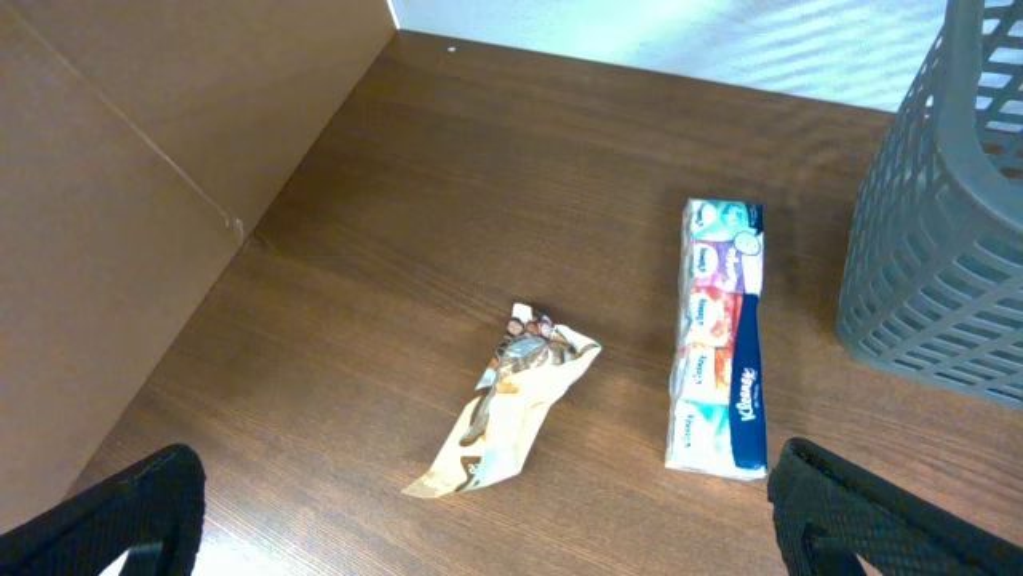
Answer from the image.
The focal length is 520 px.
<question>Suppose a bug flipped the camera feed horizontally. Would the small beige packet at (545, 354) then show up to the right or left of the colourful tissue pack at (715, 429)?</question>
<answer>right</answer>
<question>If someone said the small beige packet at (545, 354) is to the right of the colourful tissue pack in this photo, would they be wrong?</question>
<answer>yes</answer>
